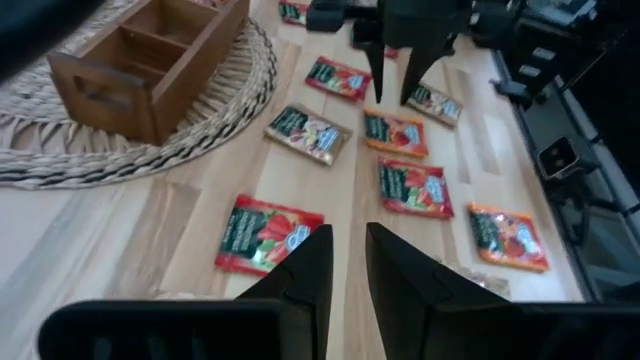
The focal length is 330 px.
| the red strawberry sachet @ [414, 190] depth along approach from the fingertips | 20.8 cm. |
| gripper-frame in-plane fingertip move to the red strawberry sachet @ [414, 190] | Right 8.2 cm; down 6.3 cm. |
